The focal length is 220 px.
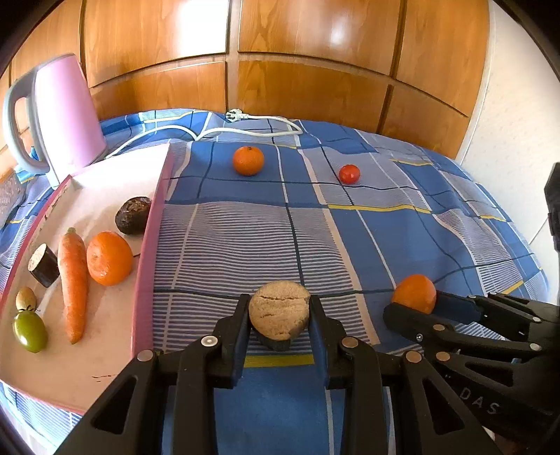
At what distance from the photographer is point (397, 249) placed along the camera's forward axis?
0.19m

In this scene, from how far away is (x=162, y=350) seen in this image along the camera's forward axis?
0.11m

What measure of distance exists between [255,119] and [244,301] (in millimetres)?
419

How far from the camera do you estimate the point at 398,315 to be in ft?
0.38

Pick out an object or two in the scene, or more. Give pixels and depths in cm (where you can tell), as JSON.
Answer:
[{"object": "pink kettle", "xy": [67, 116]}, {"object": "blue checked cloth", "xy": [350, 245], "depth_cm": 18.7}, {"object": "carrot", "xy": [72, 280]}, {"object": "cracked tan round fruit", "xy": [279, 309], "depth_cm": 10.1}, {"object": "tangerine", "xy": [247, 160], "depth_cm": 23.9}, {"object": "pink-rimmed tray", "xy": [149, 245], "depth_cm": 13.3}]

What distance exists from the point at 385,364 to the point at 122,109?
24.16 inches

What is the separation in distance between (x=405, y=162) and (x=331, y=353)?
41.7 cm

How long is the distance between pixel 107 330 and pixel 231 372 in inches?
4.28

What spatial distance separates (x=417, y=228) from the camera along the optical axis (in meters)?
0.21

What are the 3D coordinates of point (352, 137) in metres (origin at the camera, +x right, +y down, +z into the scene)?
(0.151, -0.218, 0.385)

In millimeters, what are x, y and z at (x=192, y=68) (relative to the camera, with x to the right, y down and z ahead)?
(-182, -373, 314)

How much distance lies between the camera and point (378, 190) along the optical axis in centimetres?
26.3

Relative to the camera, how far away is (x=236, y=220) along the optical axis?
195mm

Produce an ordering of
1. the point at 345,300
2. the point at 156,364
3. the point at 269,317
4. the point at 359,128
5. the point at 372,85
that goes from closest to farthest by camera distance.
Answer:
the point at 156,364
the point at 269,317
the point at 345,300
the point at 372,85
the point at 359,128

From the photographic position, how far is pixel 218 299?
0.454ft

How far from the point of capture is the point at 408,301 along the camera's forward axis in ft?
0.41

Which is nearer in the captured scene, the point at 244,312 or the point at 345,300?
the point at 244,312

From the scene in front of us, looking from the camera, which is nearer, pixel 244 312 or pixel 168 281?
pixel 244 312
